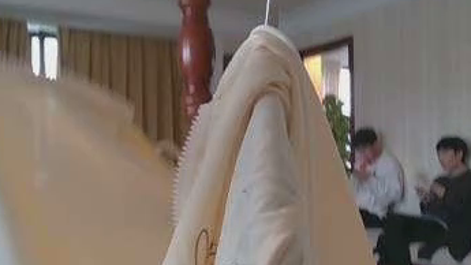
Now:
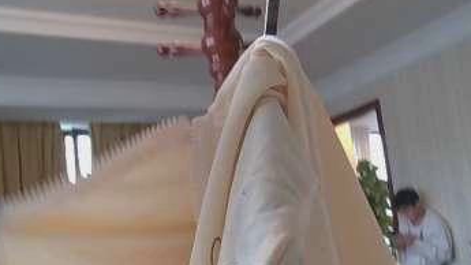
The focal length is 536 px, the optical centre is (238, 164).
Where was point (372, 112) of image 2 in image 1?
[344, 48]
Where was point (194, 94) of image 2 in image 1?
[168, 9]
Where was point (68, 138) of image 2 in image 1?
[35, 40]
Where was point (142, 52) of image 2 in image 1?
out of view
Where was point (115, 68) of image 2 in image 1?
out of view
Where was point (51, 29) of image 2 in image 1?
out of view
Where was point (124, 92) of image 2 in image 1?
out of view
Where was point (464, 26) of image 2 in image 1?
out of view
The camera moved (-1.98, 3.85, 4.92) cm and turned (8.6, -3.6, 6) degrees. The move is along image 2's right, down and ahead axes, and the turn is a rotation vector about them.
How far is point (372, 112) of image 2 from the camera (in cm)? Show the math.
Match in image 1: (344, 48)
Lens distortion: small
Corrected for the turn = (344, 48) rotated by (-8.6, 3.6, -6) degrees = (368, 117)
Disparity in y = 117 - 112 = 5 px, too small to triangulate
Depth: about 503.2 cm
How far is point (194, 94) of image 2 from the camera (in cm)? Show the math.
Match in image 1: (168, 9)
Lens distortion: small
Corrected for the turn = (168, 9) rotated by (-8.6, 3.6, -6) degrees = (193, 100)
Disparity in y = 100 - 94 = 6 px, too small to triangulate
Depth: about 520.3 cm
